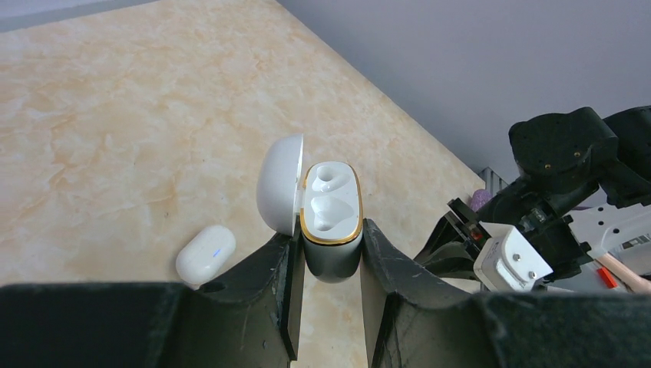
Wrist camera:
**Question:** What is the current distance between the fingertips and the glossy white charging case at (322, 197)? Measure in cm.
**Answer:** 3.2

